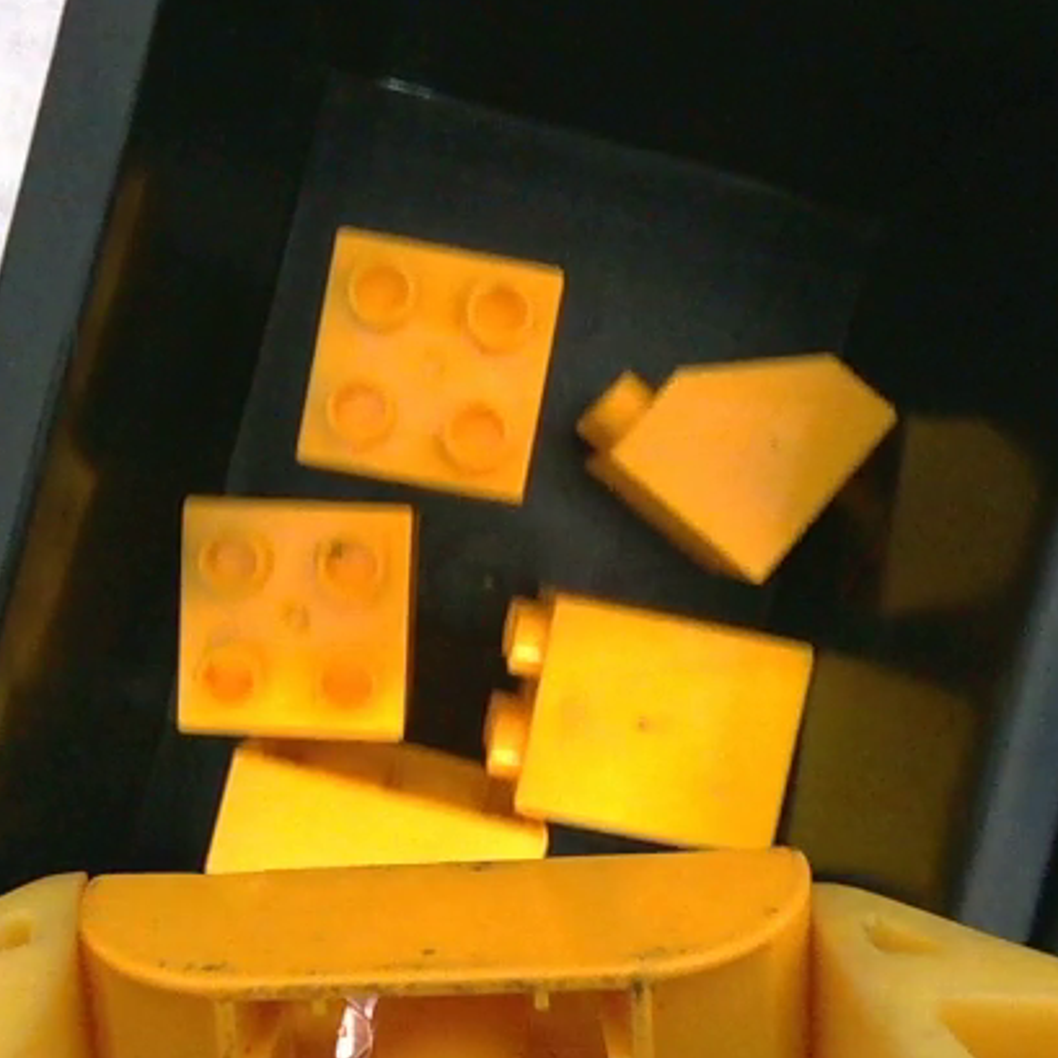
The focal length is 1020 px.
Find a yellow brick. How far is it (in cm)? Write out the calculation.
Position in the image: (435, 332)
Edges: (408, 481), (452, 250)
Apparent size = √((452 - 408)² + (481 - 250)²) = 235 px
True size ≈ 3.2 cm
Depth = focal length × true size / apparent size = 1020 × 3.2 / 235 = 13.9 cm
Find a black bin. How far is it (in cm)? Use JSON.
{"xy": [893, 156], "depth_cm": 15.2}
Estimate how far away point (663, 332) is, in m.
0.175
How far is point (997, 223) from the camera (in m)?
0.133
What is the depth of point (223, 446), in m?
0.171
